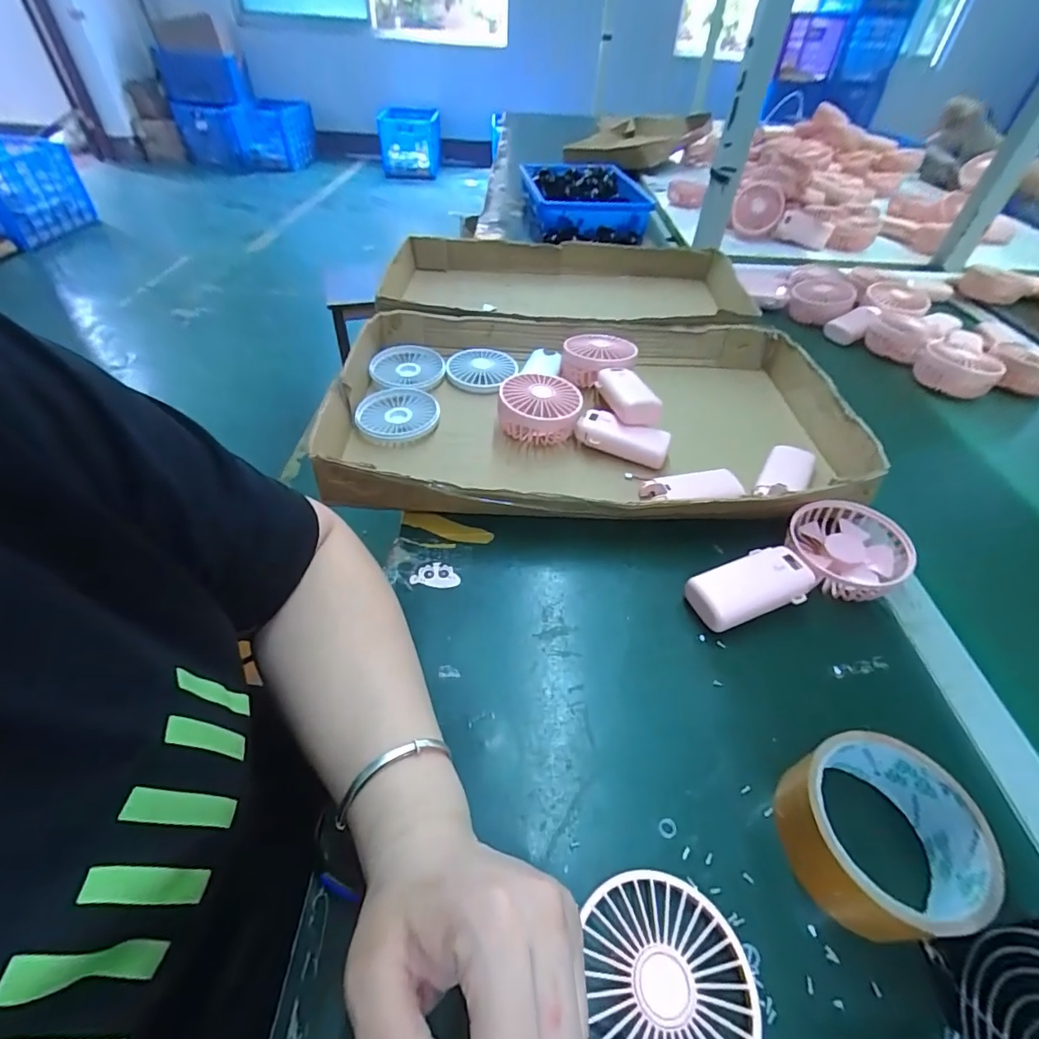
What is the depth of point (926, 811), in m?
0.241
